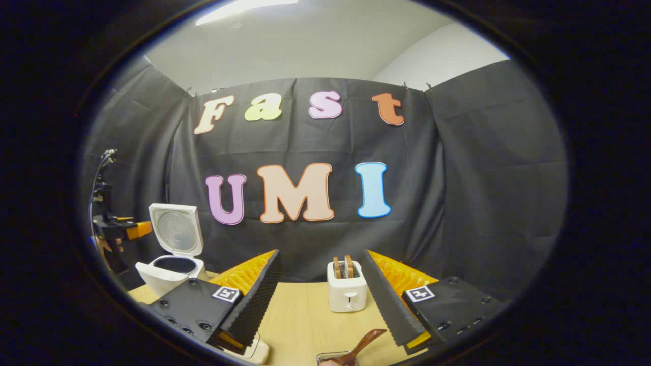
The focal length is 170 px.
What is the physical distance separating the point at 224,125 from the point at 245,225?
70.8 cm

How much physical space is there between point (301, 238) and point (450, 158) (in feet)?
3.179

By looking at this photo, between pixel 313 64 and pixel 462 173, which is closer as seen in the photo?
pixel 462 173

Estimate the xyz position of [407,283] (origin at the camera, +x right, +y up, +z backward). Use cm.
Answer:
(5.5, -7.4, -8.1)

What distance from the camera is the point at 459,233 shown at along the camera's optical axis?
2.041 feet

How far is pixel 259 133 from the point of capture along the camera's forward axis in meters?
0.803

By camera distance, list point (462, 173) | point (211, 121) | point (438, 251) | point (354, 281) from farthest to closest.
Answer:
point (211, 121)
point (438, 251)
point (462, 173)
point (354, 281)

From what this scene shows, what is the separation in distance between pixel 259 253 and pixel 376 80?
2.756m

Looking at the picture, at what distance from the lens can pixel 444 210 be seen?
0.748 meters

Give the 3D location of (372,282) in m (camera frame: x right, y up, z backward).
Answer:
(0.038, -0.088, -0.107)

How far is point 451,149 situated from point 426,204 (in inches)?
15.84

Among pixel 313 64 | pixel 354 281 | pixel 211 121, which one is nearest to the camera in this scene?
pixel 354 281

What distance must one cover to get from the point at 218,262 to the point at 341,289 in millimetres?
770

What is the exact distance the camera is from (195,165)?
0.769 m

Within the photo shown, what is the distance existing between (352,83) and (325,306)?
4.465 feet

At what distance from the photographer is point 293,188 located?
779 millimetres

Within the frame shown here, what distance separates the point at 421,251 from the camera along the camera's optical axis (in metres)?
0.730

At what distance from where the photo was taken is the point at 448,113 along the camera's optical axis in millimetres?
701

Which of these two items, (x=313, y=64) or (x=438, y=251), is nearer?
(x=438, y=251)

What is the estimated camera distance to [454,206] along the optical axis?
68.0 centimetres

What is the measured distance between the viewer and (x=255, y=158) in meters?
0.787

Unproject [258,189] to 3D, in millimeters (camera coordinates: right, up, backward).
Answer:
(-338, -17, -771)

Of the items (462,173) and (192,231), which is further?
(462,173)
